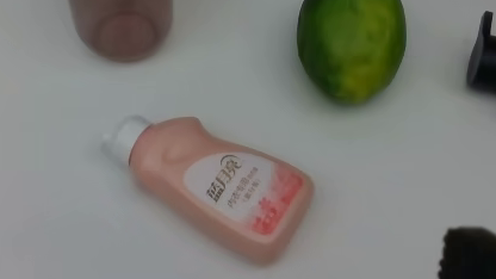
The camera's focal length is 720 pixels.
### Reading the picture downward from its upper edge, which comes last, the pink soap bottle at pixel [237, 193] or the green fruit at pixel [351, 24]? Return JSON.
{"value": "the pink soap bottle"}

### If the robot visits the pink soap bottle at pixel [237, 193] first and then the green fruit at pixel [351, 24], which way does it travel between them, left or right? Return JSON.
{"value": "right"}

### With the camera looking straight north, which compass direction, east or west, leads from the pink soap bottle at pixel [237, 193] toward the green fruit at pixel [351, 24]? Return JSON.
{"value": "east"}

